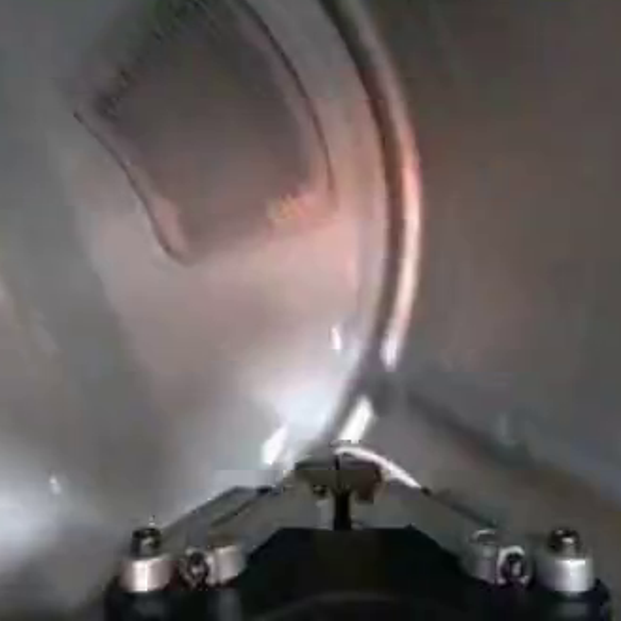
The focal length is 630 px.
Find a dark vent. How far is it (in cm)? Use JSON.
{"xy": [242, 176], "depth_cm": 54.9}
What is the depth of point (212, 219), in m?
0.556
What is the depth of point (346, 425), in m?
0.606
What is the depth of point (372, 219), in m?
0.576
